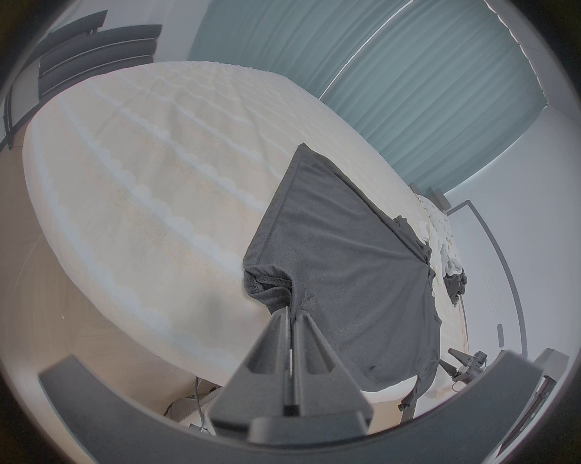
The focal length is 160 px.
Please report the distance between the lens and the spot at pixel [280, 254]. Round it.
~17 cm
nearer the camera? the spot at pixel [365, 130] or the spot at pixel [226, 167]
the spot at pixel [226, 167]
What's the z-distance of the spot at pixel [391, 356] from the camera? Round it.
~18 cm
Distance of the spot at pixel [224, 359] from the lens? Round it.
~10 cm
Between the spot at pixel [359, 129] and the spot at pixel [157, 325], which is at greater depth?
the spot at pixel [359, 129]
